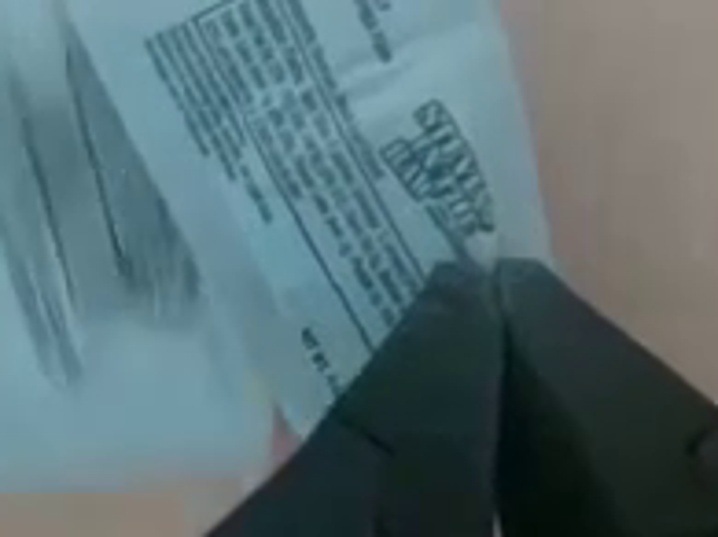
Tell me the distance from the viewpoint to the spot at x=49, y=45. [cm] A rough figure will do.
Roughly 11 cm
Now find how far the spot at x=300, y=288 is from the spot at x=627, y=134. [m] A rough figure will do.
Roughly 0.04 m
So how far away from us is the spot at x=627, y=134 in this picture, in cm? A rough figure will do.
Roughly 11 cm
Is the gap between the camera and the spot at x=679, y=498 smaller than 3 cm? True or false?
False
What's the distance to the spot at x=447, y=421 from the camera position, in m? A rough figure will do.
Roughly 0.08 m
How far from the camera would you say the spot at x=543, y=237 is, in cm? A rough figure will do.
Roughly 12 cm
